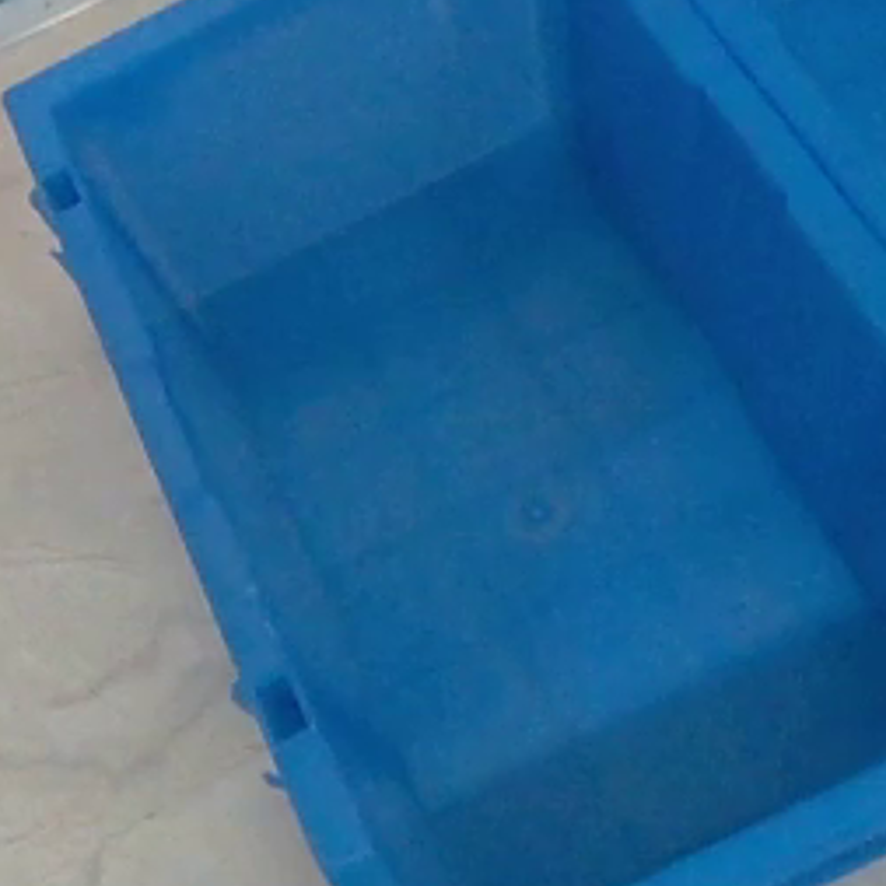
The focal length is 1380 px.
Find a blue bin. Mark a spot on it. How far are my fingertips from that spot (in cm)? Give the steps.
Where the fingertips would meet: pixel (261, 875), depth ~ 9.3 cm
Blue bin: pixel (646, 569), depth ~ 36.4 cm
Forward = object depth - fingertip depth = 36.4 - 9.3 = 27.1 cm
Right of the fingertips ~ 10.4 cm
Down from the fingertips ~ 2.2 cm
Straight-line distance = sqrt(forward**2 + right**2 + down**2) = sqrt(27.1**2 + 10.4**2 + 2.2**2) = 29.1 cm
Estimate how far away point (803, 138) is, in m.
0.286
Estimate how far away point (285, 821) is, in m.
0.364
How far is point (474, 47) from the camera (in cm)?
38.3
